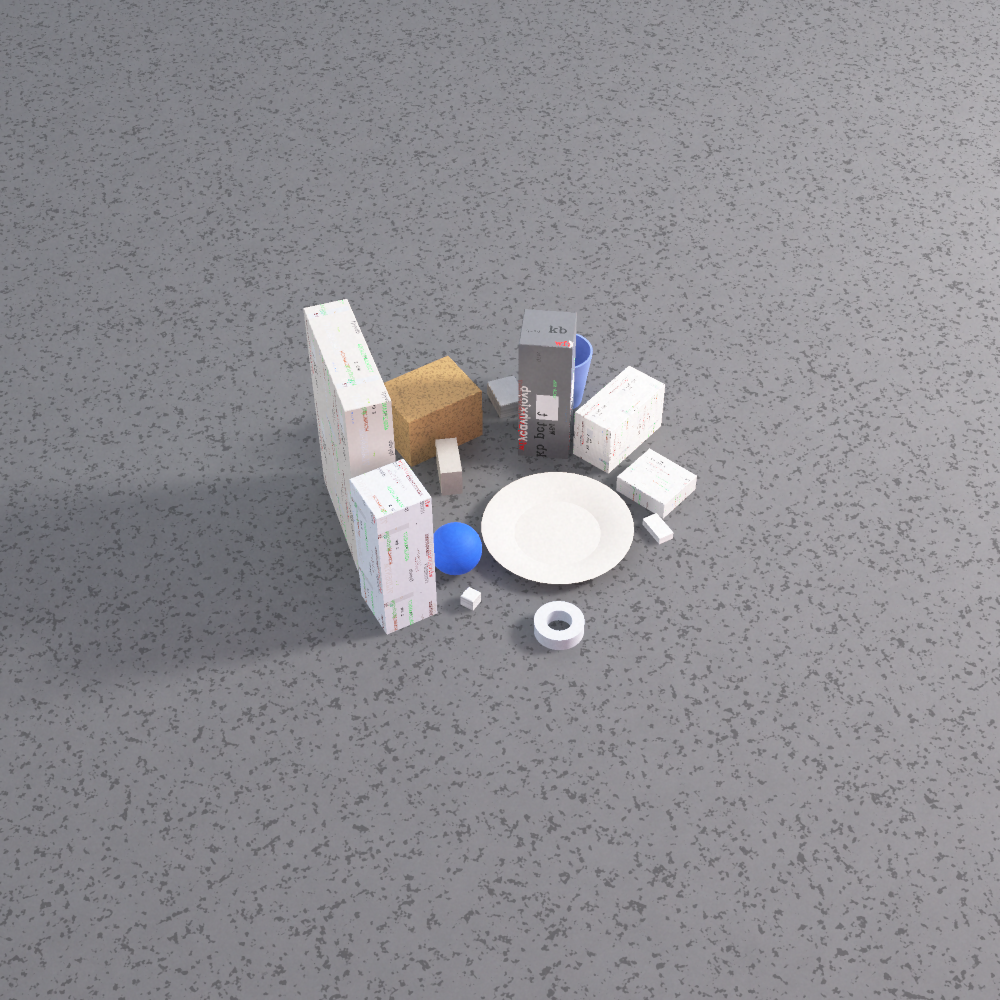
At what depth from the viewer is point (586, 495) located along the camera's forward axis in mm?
2035

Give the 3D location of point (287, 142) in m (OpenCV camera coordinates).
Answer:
(-0.361, -0.608, 2.626)

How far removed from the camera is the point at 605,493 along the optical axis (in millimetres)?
2031

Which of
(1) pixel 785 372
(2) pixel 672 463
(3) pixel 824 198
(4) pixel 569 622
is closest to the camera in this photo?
(4) pixel 569 622

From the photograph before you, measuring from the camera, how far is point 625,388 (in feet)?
6.82

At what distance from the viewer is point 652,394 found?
2070 millimetres

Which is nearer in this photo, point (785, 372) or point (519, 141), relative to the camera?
point (785, 372)

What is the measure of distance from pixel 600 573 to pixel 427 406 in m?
0.33

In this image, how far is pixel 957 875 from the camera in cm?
165.7

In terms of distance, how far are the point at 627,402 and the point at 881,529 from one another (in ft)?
1.21

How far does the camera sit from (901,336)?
7.450 feet

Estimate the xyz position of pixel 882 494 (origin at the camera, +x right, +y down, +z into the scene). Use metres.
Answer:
(0.507, -0.007, 2.049)

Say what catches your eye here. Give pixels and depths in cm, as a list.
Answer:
- block [657,528]: 199.3 cm

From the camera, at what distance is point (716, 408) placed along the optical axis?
2165 millimetres

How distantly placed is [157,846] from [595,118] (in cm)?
153.2

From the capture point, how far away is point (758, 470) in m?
2.08

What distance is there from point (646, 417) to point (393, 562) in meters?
0.47

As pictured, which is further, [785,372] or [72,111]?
[72,111]
